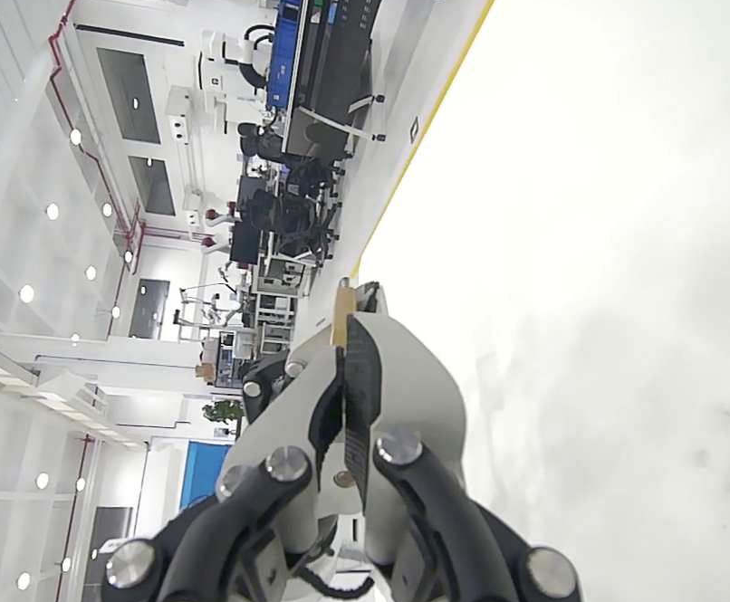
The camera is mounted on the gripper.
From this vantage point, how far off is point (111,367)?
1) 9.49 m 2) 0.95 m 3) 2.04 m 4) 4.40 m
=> 4) 4.40 m
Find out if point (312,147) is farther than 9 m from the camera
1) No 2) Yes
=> 1) No
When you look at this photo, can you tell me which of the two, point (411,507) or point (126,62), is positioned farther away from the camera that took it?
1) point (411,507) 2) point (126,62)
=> 2) point (126,62)
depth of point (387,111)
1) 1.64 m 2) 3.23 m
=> 2) 3.23 m
